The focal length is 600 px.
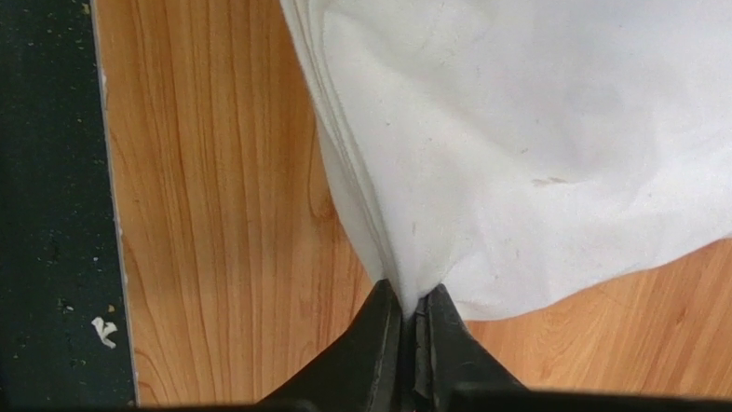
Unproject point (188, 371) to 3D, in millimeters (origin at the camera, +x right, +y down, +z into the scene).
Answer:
(-54, 51, 186)

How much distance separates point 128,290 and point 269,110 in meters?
0.062

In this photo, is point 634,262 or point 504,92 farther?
point 634,262

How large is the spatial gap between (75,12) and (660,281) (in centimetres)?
26.1

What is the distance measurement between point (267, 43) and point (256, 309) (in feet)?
0.266

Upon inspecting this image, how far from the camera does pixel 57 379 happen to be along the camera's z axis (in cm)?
18.9

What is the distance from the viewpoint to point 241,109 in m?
0.157

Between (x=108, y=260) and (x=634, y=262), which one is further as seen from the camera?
(x=634, y=262)

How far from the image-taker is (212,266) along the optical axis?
0.570ft

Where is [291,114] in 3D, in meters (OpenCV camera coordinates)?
(-0.019, -0.024, 0.163)

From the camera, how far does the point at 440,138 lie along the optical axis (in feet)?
0.578

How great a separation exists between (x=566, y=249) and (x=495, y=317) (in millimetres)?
36

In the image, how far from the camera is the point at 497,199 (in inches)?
7.60

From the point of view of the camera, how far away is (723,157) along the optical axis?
0.755 feet

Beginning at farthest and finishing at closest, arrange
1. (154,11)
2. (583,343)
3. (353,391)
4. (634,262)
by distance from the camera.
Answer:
(583,343)
(634,262)
(154,11)
(353,391)

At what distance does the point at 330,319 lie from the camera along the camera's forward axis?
20.1 cm

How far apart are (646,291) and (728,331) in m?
0.103

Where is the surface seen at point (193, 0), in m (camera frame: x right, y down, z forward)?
(-0.039, -0.047, 0.141)

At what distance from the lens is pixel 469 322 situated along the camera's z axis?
0.230m

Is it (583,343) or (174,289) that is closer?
(174,289)

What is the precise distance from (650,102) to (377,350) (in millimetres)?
159

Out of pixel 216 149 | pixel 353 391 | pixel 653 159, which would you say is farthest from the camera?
pixel 653 159

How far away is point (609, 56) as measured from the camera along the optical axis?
7.59 inches
